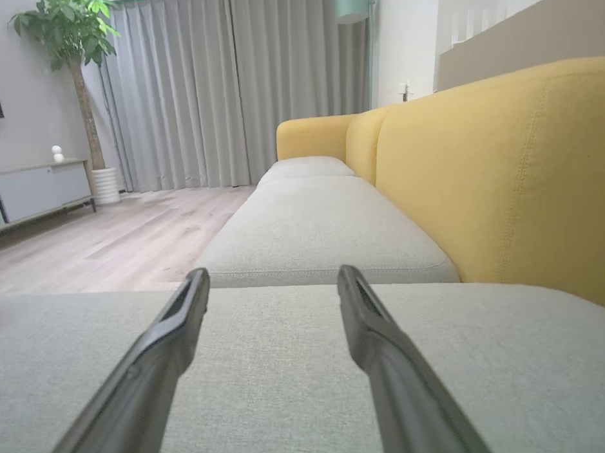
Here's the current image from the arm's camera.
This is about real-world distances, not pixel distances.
Prompt: Please estimate how far the point at (x=488, y=72) lies from the point at (x=127, y=82). No need to be exact.
Response: 366 cm

Prompt: Need depth of the point at (x=562, y=325) from the camera. No need to be exact.
Response: 37 cm

Prompt: Taking 60 cm as the threshold, is the point at (x=488, y=72) beyond it from the camera? Write 1 for yes and 0 for no.
Response: 1

Prompt: Determine whether the point at (x=559, y=68) or the point at (x=158, y=361) is closer to the camera.
Response: the point at (x=158, y=361)

Prompt: how far away is the point at (x=127, y=82) from the camera in this shot
No need to be exact.
Response: 350 cm

